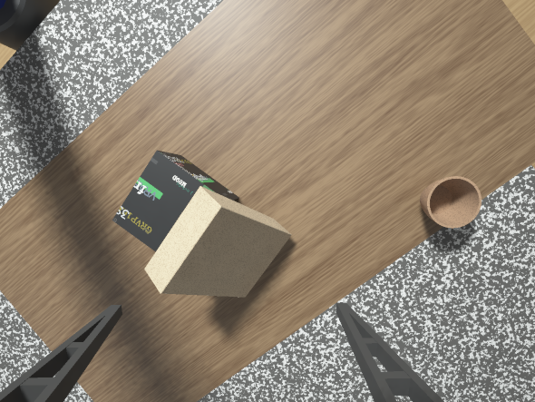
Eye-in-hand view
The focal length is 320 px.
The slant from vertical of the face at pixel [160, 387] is 90 deg.
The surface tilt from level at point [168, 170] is 0 deg.
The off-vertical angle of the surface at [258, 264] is 34 deg.
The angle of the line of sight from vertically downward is 6 deg.
